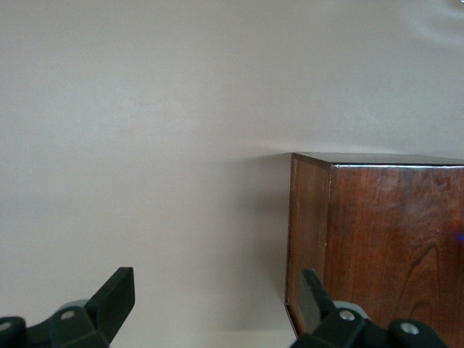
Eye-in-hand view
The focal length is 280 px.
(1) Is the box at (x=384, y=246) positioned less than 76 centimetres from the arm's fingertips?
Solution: yes
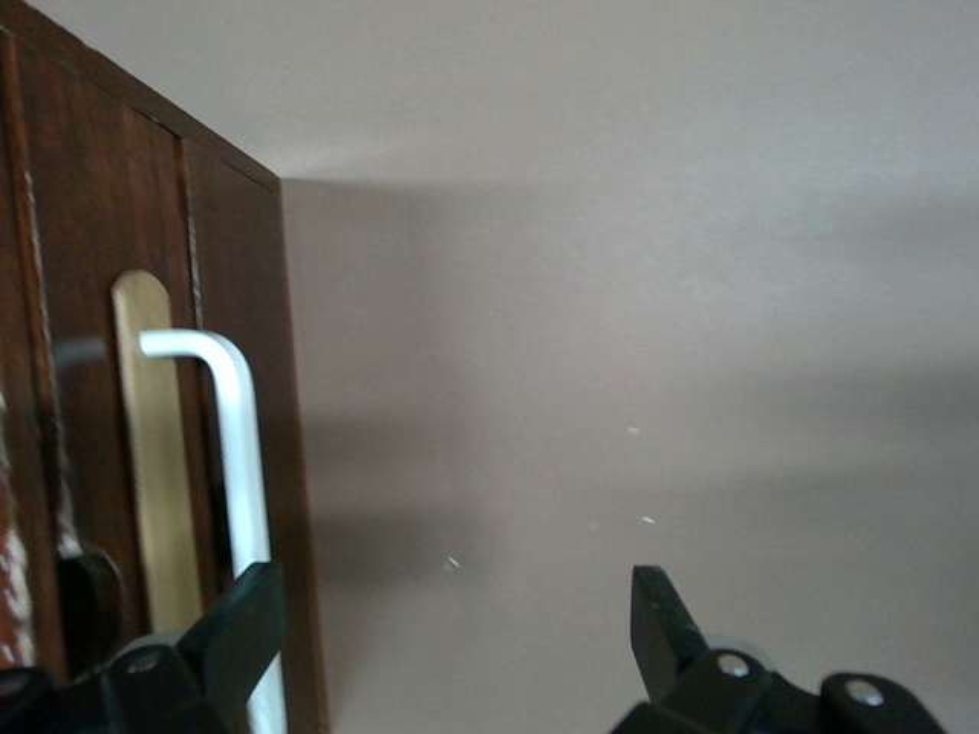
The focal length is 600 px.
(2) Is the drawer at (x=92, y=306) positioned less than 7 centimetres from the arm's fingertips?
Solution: no
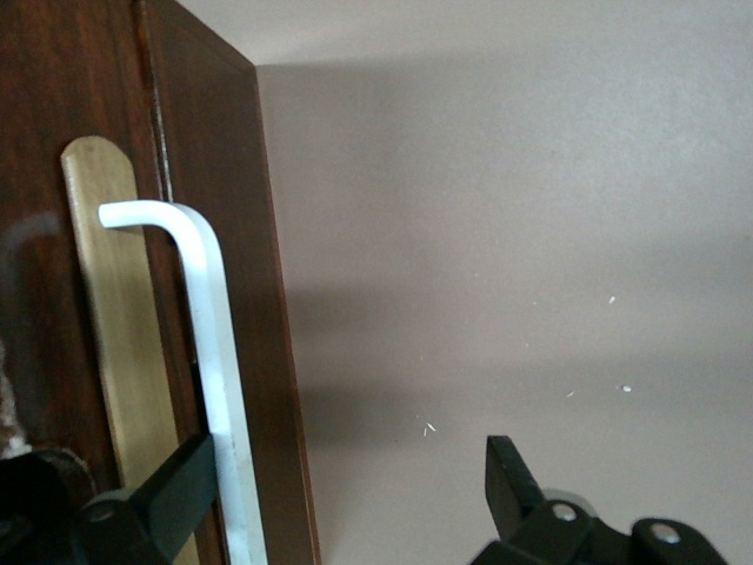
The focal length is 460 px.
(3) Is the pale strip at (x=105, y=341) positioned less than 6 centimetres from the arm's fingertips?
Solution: no
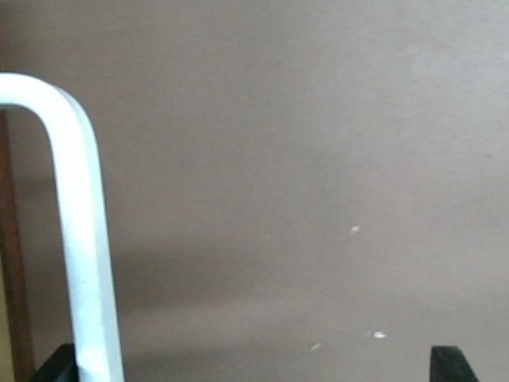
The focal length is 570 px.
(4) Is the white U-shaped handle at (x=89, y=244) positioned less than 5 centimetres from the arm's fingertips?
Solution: no
